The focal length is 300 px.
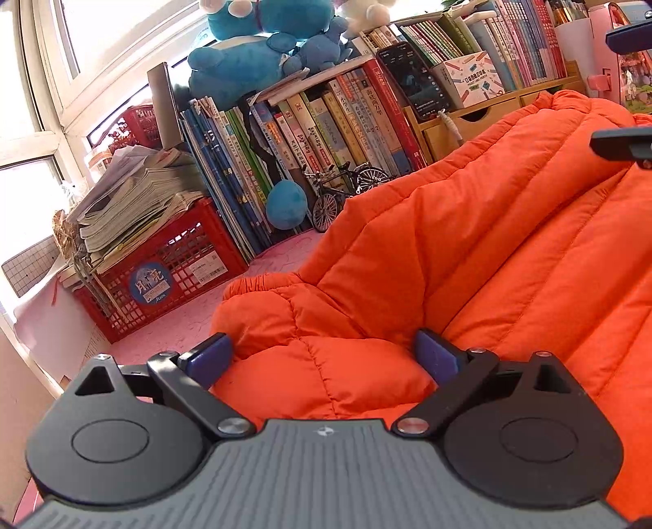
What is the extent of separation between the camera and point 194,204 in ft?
1.489

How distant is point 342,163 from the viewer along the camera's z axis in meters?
0.538

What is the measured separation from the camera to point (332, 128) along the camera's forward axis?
51.4cm

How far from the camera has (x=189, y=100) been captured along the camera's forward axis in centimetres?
45.4

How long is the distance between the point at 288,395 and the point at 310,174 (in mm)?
451

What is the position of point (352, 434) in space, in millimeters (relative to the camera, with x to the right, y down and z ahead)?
(6, 34, 54)

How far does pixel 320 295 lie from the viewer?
0.159 m

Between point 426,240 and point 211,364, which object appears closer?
point 211,364

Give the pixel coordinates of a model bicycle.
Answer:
(342, 191)

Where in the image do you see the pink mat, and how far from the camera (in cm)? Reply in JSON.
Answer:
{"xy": [183, 322], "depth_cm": 42.1}

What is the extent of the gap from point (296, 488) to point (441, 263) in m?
0.129

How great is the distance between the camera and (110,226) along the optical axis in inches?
16.31

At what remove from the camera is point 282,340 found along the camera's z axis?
14.0 centimetres

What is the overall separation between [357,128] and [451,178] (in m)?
0.387

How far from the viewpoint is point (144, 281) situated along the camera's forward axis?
1.617ft

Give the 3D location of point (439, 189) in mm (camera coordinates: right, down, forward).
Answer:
(63, -40, 155)

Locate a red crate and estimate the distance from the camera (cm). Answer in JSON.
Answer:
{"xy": [163, 273], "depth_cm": 49.2}

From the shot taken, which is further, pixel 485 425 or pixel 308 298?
pixel 308 298

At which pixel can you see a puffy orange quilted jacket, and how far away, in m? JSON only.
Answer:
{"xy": [489, 252], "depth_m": 0.136}

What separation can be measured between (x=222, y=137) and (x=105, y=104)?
18.47 inches

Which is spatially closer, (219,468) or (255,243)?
(219,468)
